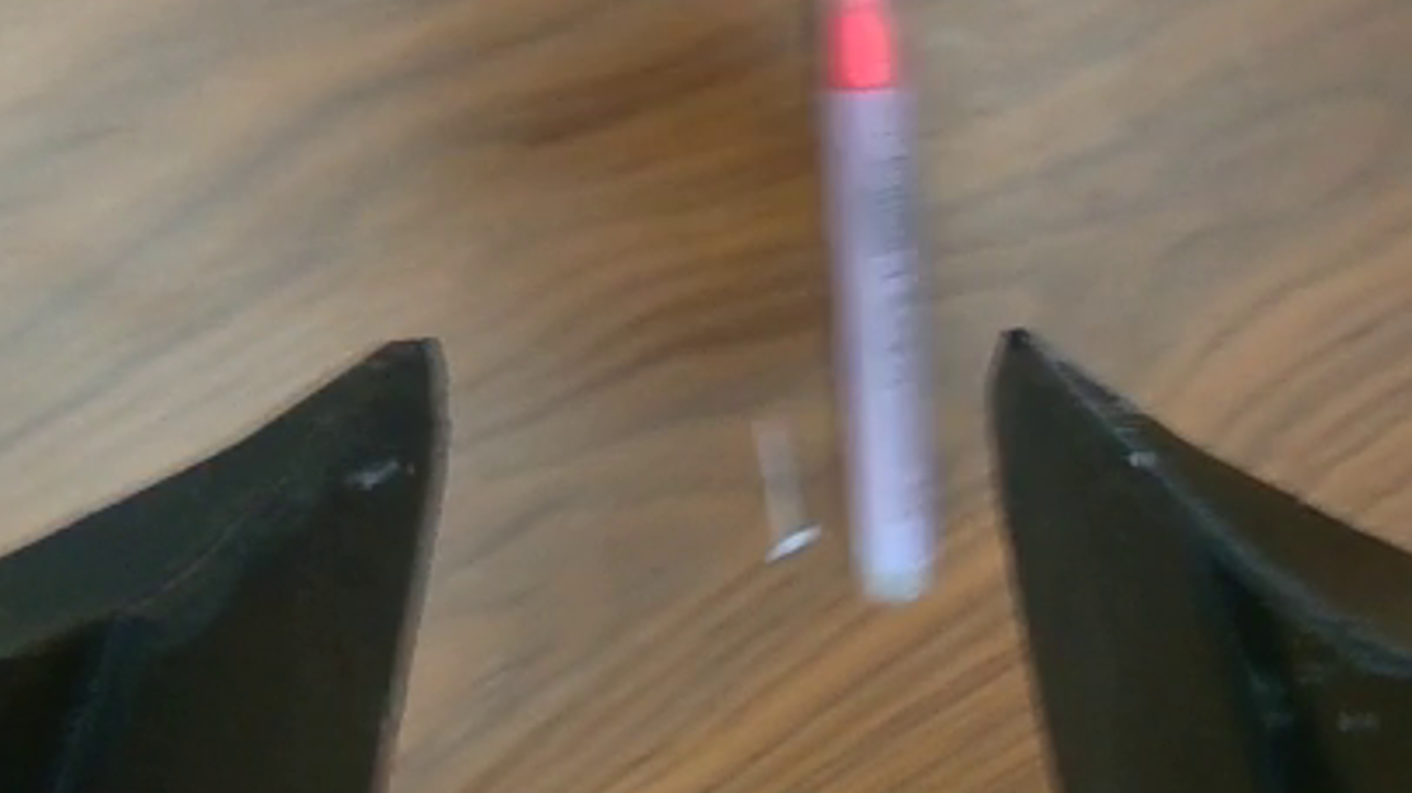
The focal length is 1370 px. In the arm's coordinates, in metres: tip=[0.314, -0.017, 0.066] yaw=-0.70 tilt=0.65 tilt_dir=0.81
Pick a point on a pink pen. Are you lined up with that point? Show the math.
Pink pen: pixel (871, 106)
Spot straight below the gripper: (698, 248)
Offset right in the picture ≈ 0.024 m
Offset up in the picture ≈ 0.023 m
Picture right, in the arm's axes = (cos(yaw), sin(yaw)) = (cos(-0.70), sin(-0.70)) = (0.765, -0.644)
Picture up, in the arm's axes = (-sin(yaw), cos(yaw)) = (0.644, 0.765)
Move = offset right * picture right + offset up * picture up = 0.024 * (0.765, -0.644) + 0.023 * (0.644, 0.765) = (0.033, 0.002) m
New position = tip + move = (0.314, -0.017) + (0.033, 0.002) = (0.347, -0.015) m
Length of the move = sqrt(0.033^2 + 0.002^2) = 0.033 m
Lined up (within 0.02 m)? 0.033 >= 0.02, so no
